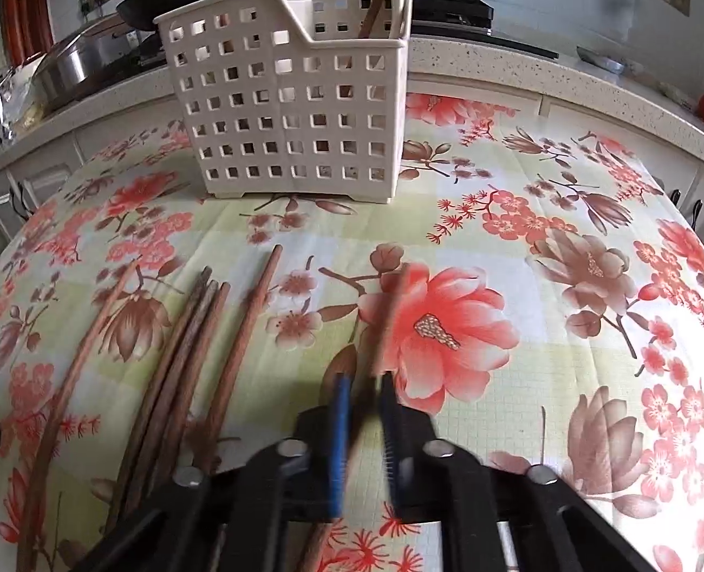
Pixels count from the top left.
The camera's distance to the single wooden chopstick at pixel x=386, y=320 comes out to 15.5 cm.
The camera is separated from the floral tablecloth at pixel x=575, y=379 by 12.6 cm.
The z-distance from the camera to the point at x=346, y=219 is 20.8 cm.
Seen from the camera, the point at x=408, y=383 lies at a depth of 13.3 cm.
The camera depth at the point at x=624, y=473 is 9.1 cm.
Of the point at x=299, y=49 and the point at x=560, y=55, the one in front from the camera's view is the point at x=299, y=49.
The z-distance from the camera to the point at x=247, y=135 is 19.2 cm.
